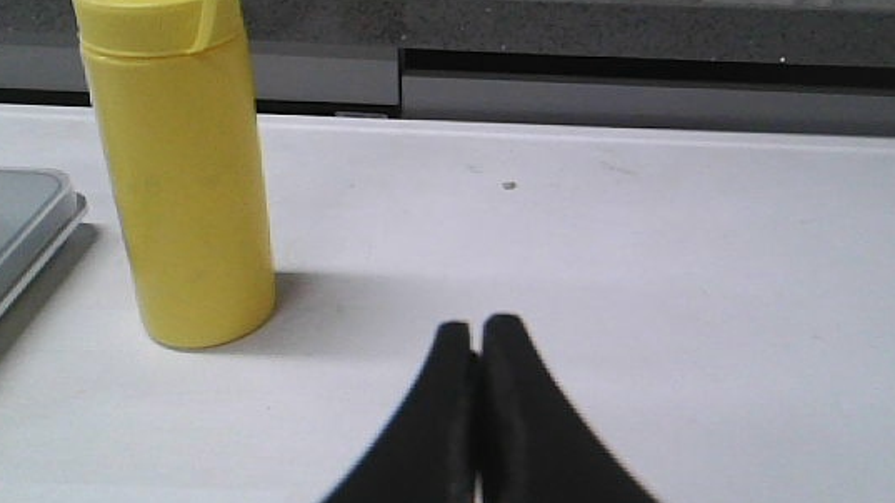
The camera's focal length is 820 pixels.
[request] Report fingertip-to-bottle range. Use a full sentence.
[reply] The gap between the jaw tips and the bottle is about 25 cm.
